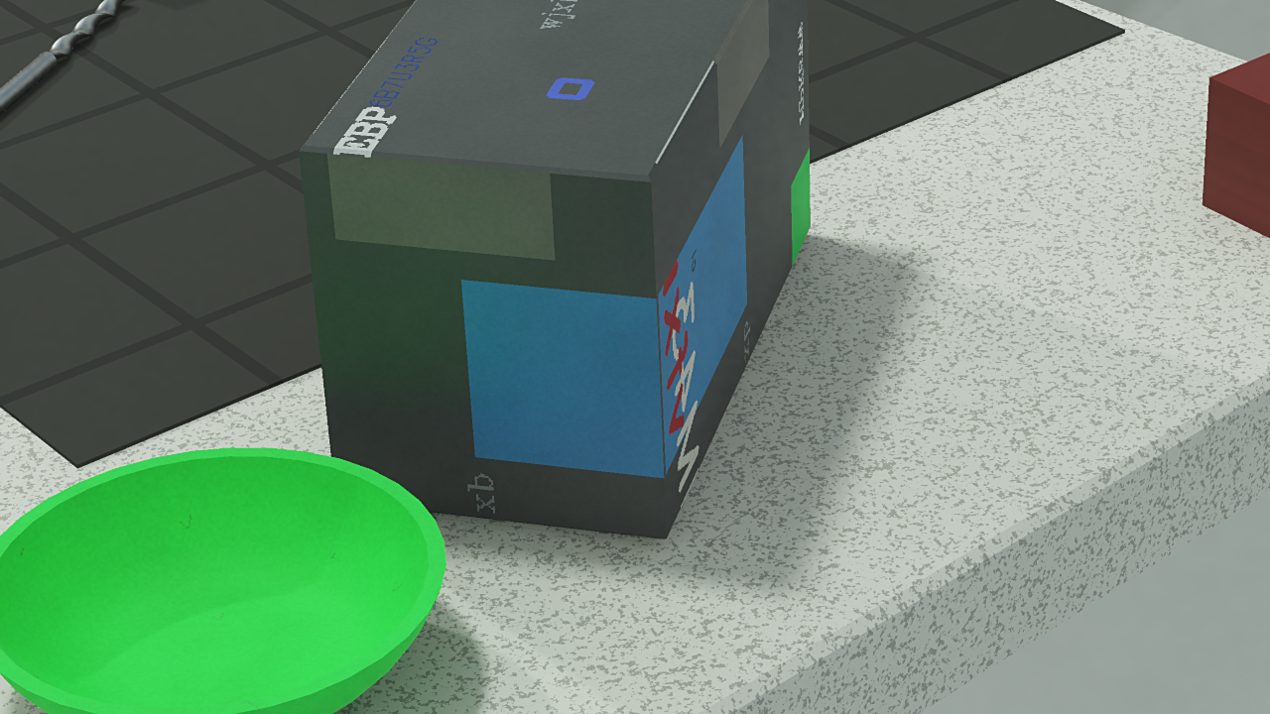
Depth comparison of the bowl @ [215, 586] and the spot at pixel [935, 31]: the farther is the spot at pixel [935, 31].
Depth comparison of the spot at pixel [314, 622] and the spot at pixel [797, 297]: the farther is the spot at pixel [797, 297].
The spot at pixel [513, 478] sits 23 in from the camera.
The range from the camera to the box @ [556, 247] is 22 in.
